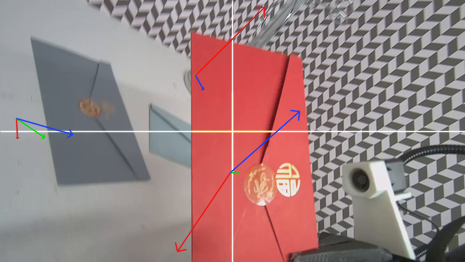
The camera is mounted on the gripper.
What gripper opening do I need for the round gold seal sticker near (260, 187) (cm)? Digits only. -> 2.6
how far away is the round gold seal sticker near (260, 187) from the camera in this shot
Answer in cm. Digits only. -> 17.3
